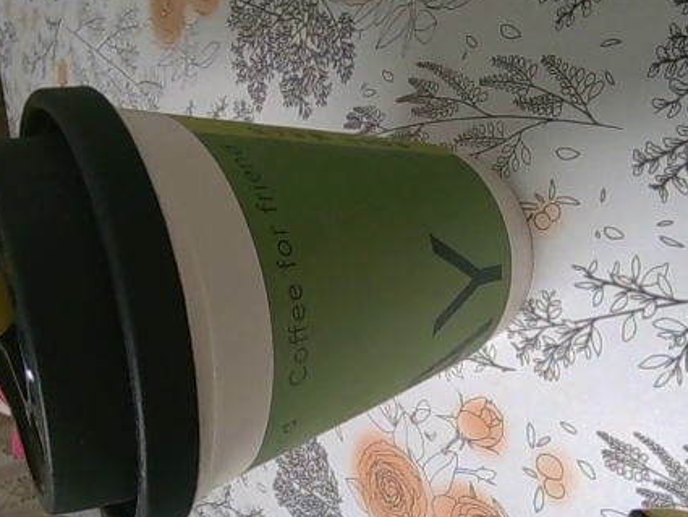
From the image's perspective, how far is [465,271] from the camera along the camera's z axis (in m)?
0.149

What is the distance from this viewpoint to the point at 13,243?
3.69 inches

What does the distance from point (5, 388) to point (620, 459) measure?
0.152m

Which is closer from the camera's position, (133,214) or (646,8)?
(133,214)

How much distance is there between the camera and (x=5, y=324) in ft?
0.452

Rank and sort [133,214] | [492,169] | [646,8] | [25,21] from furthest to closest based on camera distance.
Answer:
[25,21], [492,169], [646,8], [133,214]

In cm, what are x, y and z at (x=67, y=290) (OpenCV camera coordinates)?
(-4.1, 0.5, 9.3)

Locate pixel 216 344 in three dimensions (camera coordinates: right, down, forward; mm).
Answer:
(-20, 14, 100)

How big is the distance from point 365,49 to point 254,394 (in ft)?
0.479

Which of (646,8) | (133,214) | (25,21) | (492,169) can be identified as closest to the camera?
(133,214)

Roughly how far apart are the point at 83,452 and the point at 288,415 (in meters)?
0.036

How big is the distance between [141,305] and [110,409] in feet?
0.058

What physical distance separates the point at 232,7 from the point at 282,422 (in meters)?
0.213

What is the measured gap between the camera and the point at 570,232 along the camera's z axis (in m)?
0.166

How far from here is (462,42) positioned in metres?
0.186

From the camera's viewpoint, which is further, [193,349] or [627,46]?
[627,46]

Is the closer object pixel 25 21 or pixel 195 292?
pixel 195 292

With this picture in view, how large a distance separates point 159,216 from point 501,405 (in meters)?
0.131

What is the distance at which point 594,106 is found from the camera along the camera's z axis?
0.515ft

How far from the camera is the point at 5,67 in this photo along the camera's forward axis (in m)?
0.576

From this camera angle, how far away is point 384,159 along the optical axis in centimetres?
14.6

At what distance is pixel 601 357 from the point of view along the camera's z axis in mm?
163

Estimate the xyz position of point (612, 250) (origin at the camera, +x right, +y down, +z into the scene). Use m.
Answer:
(0.067, -0.002, 0.158)
